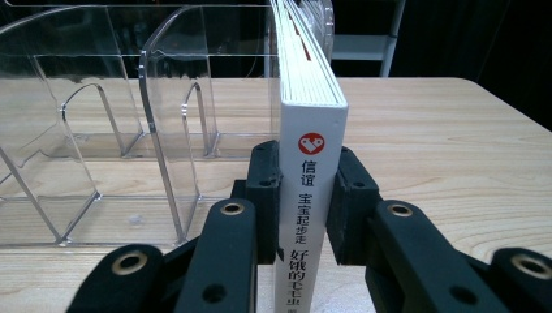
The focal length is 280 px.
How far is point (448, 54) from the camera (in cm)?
181.0
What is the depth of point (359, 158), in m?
0.268
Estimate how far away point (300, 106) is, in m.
0.069
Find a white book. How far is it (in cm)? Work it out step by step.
Pixel: (313, 115)
Edges: (279, 156), (339, 156)
Size in pixels = 339 - 279 = 60 px
Actual size ≈ 1.6 cm
Distance = focal length * actual size / size in pixels = 280 * 1.6 / 60 = 7.5 cm
